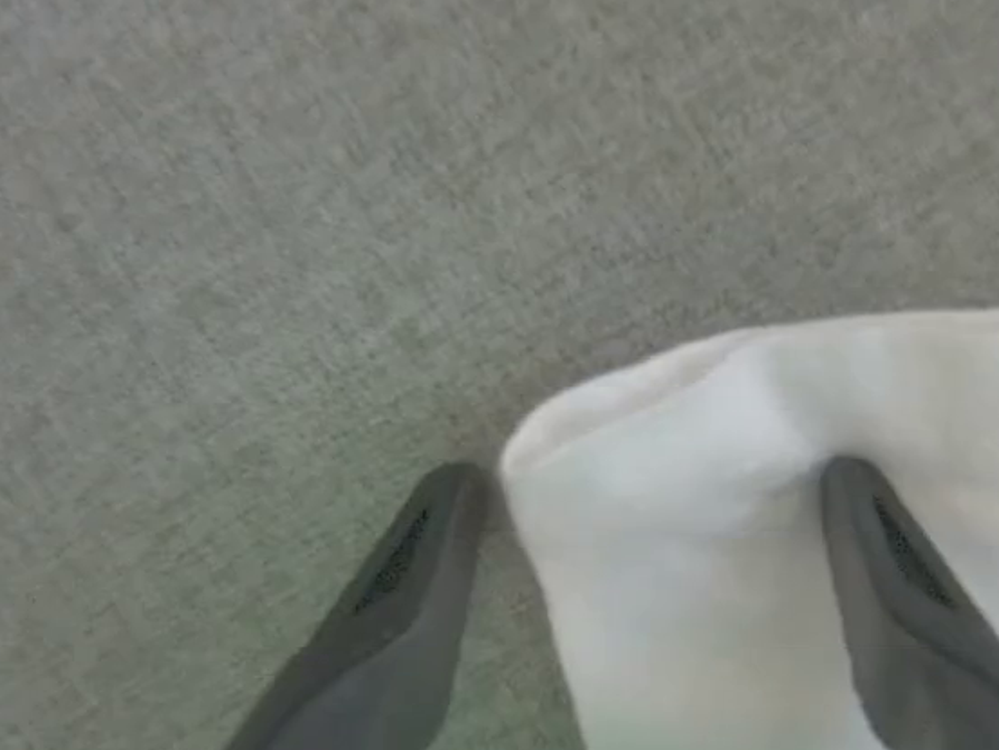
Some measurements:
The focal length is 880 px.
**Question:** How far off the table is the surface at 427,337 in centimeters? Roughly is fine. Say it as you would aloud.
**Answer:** zero centimetres

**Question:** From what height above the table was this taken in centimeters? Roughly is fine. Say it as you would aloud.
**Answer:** nine centimetres

